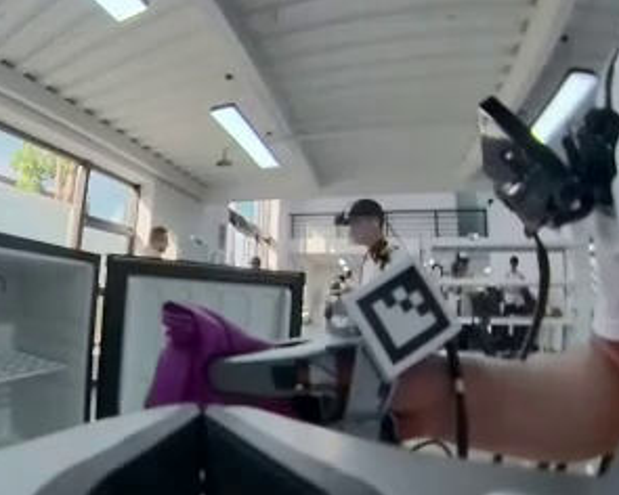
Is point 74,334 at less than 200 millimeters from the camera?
no
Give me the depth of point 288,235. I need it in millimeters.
about 4308 millimeters
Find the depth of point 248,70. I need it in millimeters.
about 1858 millimeters
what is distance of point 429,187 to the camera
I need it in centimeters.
about 393.0 centimeters
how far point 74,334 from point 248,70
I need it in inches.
about 76.2 inches
